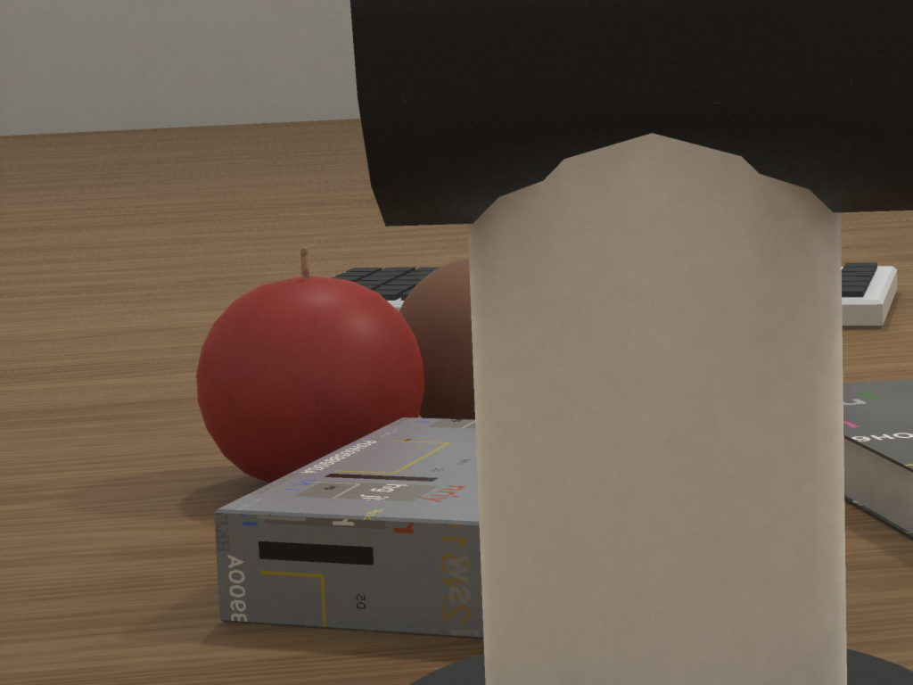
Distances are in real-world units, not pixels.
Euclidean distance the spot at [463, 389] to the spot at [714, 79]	45.6 centimetres
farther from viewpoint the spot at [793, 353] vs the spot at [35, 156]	The spot at [35, 156]
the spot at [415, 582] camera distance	56.9 centimetres
